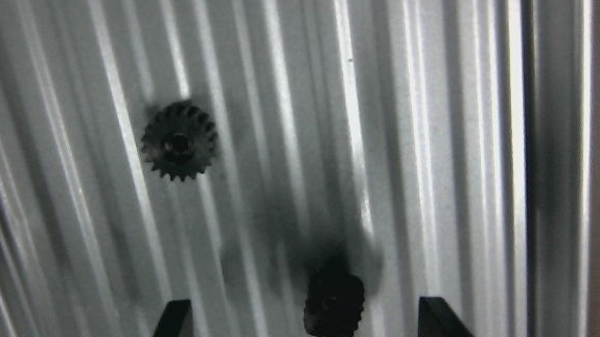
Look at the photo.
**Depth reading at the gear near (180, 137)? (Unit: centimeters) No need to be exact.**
14 cm

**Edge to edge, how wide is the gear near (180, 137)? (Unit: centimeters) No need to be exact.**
2 cm

